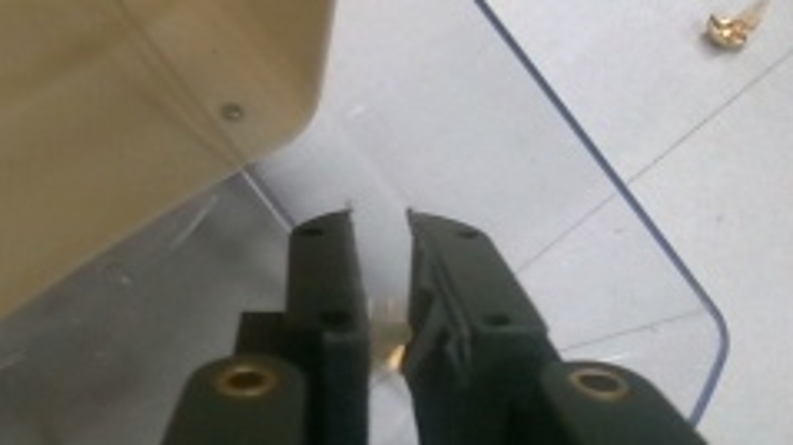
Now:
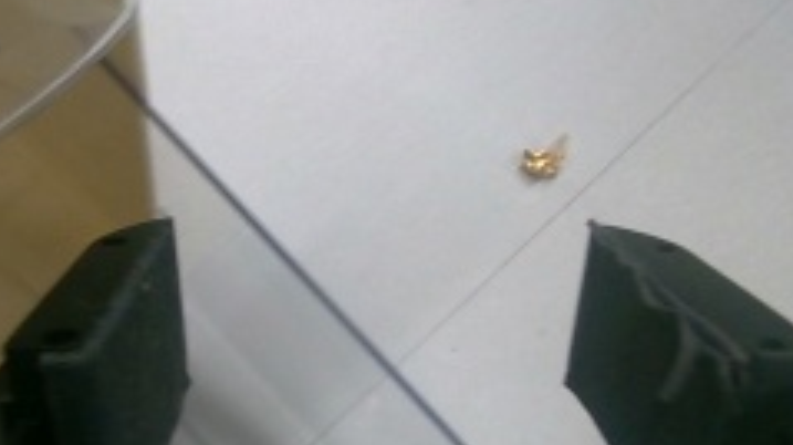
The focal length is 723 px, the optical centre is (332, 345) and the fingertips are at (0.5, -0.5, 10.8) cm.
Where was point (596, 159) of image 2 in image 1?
[791, 32]
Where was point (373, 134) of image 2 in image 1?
out of view
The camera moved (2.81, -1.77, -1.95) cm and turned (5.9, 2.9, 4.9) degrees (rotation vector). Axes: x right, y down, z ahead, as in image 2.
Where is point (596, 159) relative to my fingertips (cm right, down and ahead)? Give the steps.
In image 1: (791, 32)
Lens distortion: small
Corrected for the turn = (791, 32) rotated by (-5.9, -2.9, -4.9) degrees = (701, 91)
Shift in x = 701 - 596 = 105 px
Pixels from centre = 701 - 332 = 369 px
Depth = (focal length * move right - pixels from centre * move ahead) / shift = (723 * 2.81 - 369 * (-1.95)) / 105 = (2031.63 - (-719.55)) / 105 = 2751.18 / 105 = 26.2 cm
Right of the camera = (x - centre x) * depth / focal length = (596 - 332) * 26.2 / 723 = 9.6 cm
Down from the camera = (y - centre y) * depth / focal length = (159 - 345) * 26.2 / 723 = -6.7 cm
From the fingertips = (right, down, depth) - fingertips = (9.6, -6.7, 26.2) - (0.5, -0.5, 10.8) = (9.1, -6.2, 15.4) cm
Between the fingers? no
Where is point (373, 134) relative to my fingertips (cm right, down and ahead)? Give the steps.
In image 1: out of view, so can't triangulate
Estimated depth: about 25.0 cm
Right of the camera = (x - centre x) * depth / focal length = (373 - 332) * 25.0 / 723 = 1.4 cm
Down from the camera = (y - centre y) * depth / focal length = (134 - 345) * 25.0 / 723 = -7.3 cm
From the fingertips = (right, down, depth) - fingertips = (1.4, -7.3, 25.0) - (0.5, -0.5, 10.8) = (0.9, -6.8, 14.2) cm
Between the fingers? no
